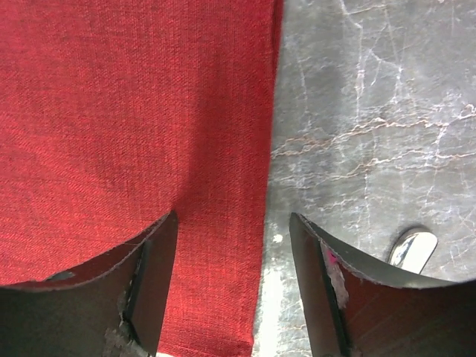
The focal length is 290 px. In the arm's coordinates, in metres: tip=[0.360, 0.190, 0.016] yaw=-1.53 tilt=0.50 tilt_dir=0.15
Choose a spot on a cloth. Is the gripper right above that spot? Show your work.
Cloth: pixel (136, 105)
Spot straight below the gripper: (233, 216)
Gap right in the picture ≈ -0.044 m
Gap up in the picture ≈ 0.057 m
Picture right, in the arm's axes = (cos(yaw), sin(yaw)) = (cos(-1.53), sin(-1.53)) = (0.041, -0.999)
Picture up, in the arm's axes = (-sin(yaw), cos(yaw)) = (0.999, 0.041)
Move = gap right * picture right + gap up * picture up = -0.044 * (0.041, -0.999) + 0.057 * (0.999, 0.041) = (0.055, 0.046) m
Target = tip + move = (0.360, 0.190) + (0.055, 0.046) = (0.415, 0.236) m
Length of the move = sqrt(0.055^2 + 0.046^2) = 0.072 m
Lined up (within 0.02 m)? 0.072 >= 0.02, so no
